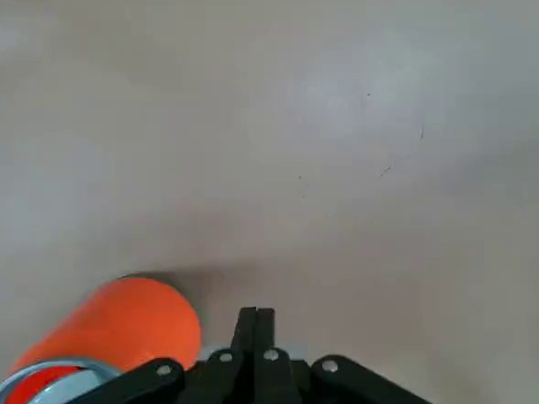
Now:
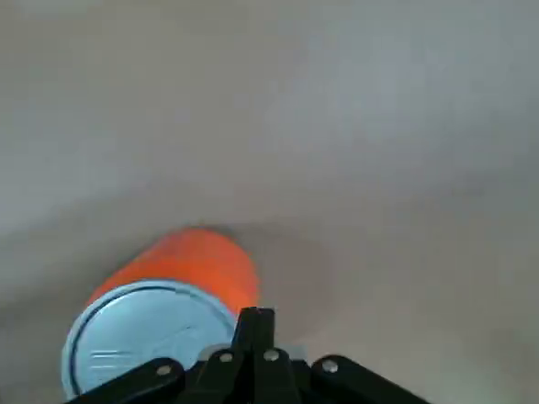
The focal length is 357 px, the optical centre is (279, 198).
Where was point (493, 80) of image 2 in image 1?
[447, 122]
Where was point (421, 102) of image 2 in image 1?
[374, 145]
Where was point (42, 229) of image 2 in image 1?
out of view
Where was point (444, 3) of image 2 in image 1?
[396, 46]
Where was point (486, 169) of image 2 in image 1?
[441, 211]
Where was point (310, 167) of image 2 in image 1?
[263, 213]
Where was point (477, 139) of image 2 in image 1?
[432, 181]
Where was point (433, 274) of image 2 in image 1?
[390, 315]
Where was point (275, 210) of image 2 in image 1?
[228, 256]
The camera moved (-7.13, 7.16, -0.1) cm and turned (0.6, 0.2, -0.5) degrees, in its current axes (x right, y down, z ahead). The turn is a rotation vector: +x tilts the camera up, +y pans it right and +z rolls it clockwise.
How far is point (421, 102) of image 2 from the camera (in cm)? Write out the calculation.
Match in image 1: (374, 145)
Lens distortion: small
With the camera's turn undone = (374, 145) rotated by (-0.6, -0.2, 0.5) degrees = (373, 150)
Parallax in x = 373 − 421 = -48 px
Pixels from centre = 373 − 279 = 94 px
Depth = (focal length × move right − pixels from centre × move ahead) ÷ parallax = (357 × (-7.13) − 94 × (-0.1)) ÷ (-48) = (-2545.41 − (-9.4)) ÷ (-48) = -2536.01 ÷ (-48) = 52.8 cm
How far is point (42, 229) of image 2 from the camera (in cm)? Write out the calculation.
Match in image 1: out of view, so can't triangulate
Depth ≈ 49.9 cm
